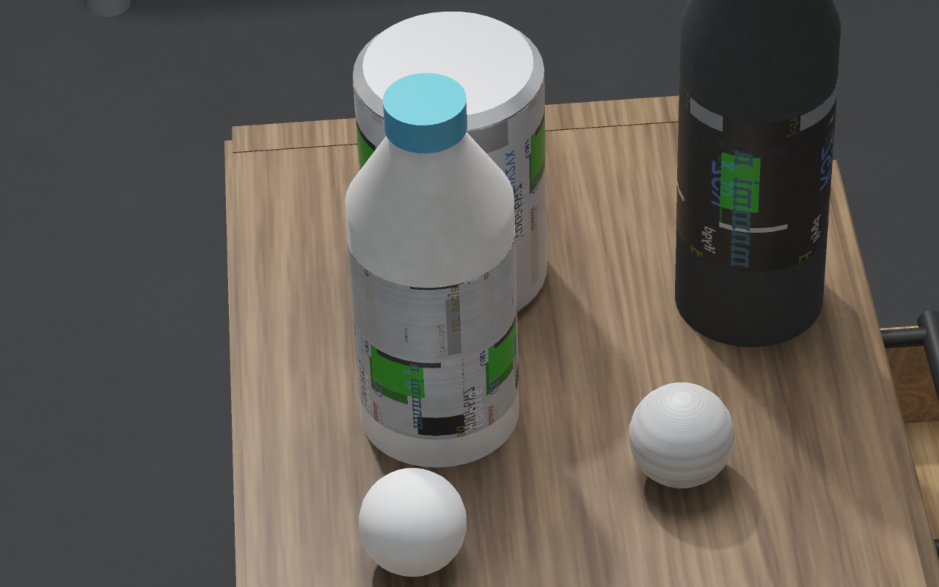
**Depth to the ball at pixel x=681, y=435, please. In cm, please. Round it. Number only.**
116

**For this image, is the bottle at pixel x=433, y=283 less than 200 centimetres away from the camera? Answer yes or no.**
yes

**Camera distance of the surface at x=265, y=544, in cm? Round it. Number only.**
117

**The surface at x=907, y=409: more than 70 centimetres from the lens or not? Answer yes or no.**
yes

